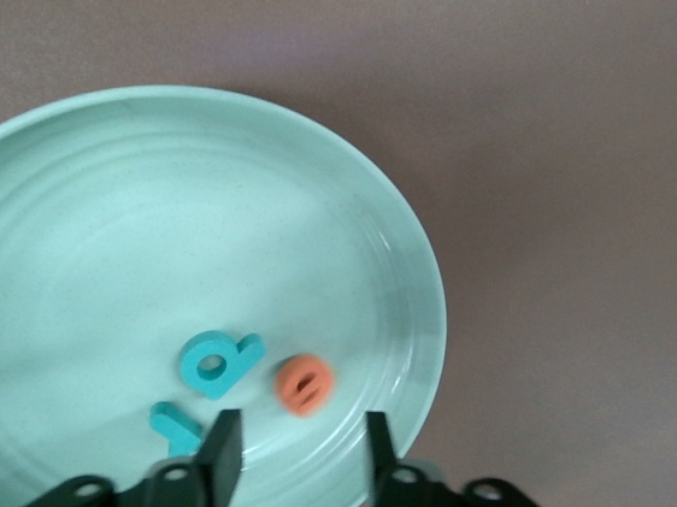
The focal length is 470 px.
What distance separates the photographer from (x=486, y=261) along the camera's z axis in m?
0.216

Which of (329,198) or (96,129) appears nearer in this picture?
(96,129)

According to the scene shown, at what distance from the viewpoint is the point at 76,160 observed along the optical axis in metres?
0.150

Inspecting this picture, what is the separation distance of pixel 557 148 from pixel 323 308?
126 mm

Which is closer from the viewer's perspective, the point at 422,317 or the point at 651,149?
the point at 422,317

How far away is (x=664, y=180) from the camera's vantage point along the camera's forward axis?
230 mm

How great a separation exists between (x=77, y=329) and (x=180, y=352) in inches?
1.49

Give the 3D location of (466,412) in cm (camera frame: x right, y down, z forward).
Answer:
(6.7, 8.3, 24.0)

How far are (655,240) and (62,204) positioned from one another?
0.887 feet

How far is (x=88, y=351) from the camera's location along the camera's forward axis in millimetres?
174

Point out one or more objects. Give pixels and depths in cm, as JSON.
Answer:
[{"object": "green plate", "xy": [94, 194], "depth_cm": 15.8}]

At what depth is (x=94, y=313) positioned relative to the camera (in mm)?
170

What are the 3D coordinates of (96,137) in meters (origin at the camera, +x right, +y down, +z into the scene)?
(-0.076, -0.037, 0.147)

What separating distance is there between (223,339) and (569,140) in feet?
0.568

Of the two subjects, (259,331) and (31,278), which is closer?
(31,278)

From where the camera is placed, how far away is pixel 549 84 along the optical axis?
19.9 cm

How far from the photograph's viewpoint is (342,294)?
0.194 m

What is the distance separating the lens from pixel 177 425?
0.187 meters
